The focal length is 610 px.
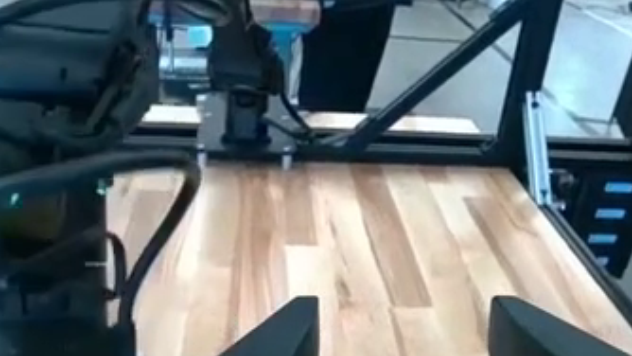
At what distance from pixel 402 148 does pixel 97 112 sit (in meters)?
0.615

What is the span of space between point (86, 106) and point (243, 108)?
53.3 cm

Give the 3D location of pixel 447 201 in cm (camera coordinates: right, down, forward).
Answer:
(16.4, 3.0, 75.1)

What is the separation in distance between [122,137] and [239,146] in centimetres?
52.3

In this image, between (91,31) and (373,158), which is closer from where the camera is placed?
(91,31)

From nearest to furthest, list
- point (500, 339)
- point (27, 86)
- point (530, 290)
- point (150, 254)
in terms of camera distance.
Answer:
point (500, 339) < point (27, 86) < point (150, 254) < point (530, 290)

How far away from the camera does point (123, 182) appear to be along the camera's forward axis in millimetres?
741

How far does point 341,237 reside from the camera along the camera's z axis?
0.661m

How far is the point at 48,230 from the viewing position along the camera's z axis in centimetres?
25.6

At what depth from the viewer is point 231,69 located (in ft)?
2.519

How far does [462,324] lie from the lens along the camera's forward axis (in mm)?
538

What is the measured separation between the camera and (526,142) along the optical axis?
0.800 m

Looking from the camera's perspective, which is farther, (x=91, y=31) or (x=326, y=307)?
(x=326, y=307)

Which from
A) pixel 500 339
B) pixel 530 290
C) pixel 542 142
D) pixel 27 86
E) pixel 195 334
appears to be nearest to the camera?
pixel 500 339

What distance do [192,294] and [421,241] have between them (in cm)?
25.3

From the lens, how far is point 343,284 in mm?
586

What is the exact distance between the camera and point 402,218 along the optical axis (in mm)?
709

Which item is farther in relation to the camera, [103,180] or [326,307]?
[326,307]

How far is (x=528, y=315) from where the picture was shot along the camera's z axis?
0.093 meters

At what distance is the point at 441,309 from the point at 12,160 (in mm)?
409

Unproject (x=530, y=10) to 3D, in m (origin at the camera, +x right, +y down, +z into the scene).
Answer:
(0.266, -0.207, 0.754)

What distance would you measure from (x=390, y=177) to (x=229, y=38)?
263mm

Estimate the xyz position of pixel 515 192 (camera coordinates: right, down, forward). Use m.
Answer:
(0.263, 0.019, 0.791)
